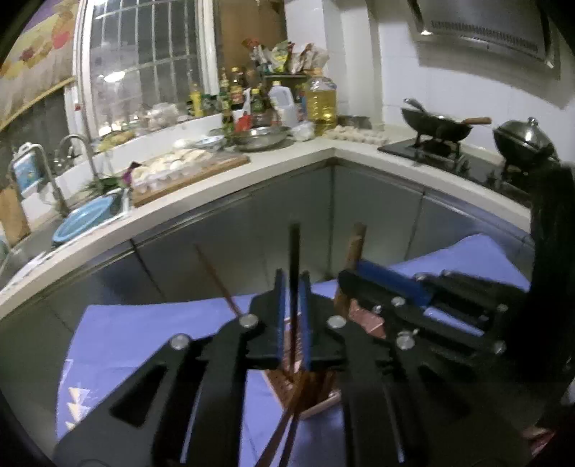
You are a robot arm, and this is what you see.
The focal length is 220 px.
The depth of pixel (320, 220) is ninety-five centimetres.
Looking at the basket located at (320, 404) and pixel (131, 232), the one further back is pixel (131, 232).
A straight line from the desk located at (144, 333) to the basket located at (320, 404) would be thirty-four centimetres long.
The real-world distance between pixel (221, 164) and pixel (380, 123) is approximately ninety-three centimetres.
The distance between the lens and pixel (221, 164) is sixty-five centimetres.
Of the desk located at (144, 333) and pixel (380, 123), the one with the larger depth is pixel (380, 123).
The estimated distance from pixel (277, 338) to pixel (131, 232) is fifty-five centimetres.
Of pixel (277, 338) and pixel (208, 185), the more distant from the viewpoint is pixel (208, 185).
